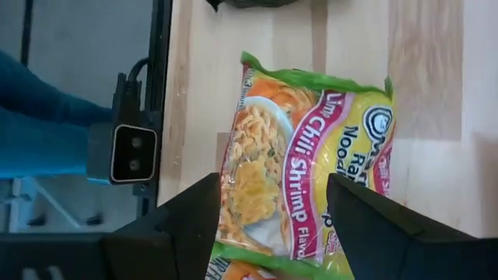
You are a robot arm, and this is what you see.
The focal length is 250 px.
Prompt: Is the green-yellow Maruchan packet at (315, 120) on the left or right of the gripper as seen in the photo?
Response: right

Prompt: In the approach direction, what's the distance between the fingertips and the green-yellow Maruchan packet?
Response: 0.049 meters

